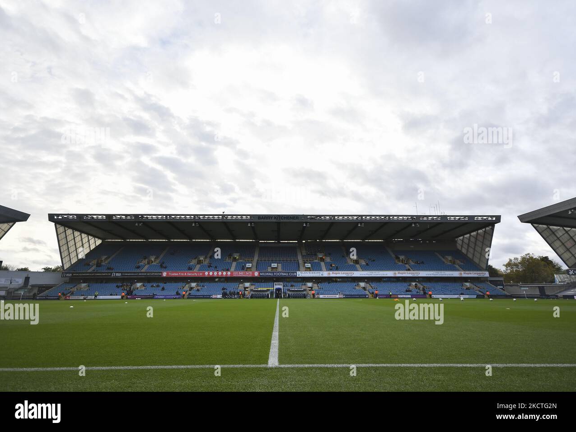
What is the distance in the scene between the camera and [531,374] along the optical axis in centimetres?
413

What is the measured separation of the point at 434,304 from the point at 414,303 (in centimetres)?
281

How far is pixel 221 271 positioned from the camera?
47757mm

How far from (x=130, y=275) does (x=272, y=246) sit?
24.9m

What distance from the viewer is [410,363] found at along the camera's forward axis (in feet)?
15.5

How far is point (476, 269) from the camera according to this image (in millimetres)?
49665

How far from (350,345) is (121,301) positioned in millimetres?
33738

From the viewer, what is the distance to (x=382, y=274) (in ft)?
157

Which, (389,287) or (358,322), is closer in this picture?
(358,322)

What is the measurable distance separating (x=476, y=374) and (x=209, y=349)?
15.4 ft

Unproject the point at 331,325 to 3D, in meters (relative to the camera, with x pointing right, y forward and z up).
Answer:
(1.56, 10.23, -3.90)

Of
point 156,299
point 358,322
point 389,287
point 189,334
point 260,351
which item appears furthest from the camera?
point 389,287

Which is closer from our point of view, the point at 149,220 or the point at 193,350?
the point at 193,350

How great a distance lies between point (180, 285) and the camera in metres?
46.3

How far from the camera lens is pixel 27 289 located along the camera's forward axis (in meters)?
41.8

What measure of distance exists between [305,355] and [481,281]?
54.7 meters

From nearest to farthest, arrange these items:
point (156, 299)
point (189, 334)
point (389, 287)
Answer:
1. point (189, 334)
2. point (156, 299)
3. point (389, 287)

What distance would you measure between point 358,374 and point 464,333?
5.78m

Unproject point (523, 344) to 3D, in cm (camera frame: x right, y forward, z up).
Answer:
(533, 655, -291)

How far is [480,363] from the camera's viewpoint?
4.75 m

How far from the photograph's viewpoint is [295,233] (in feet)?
172

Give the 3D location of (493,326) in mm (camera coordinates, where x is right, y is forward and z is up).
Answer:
(7040, 9899, -3793)

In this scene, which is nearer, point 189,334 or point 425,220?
point 189,334
